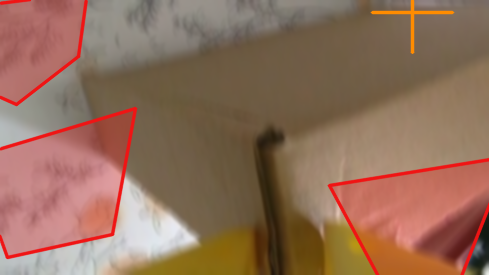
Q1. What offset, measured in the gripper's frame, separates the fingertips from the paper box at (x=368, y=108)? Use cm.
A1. 1.7 cm to the right; 2.5 cm up; 1.6 cm forward

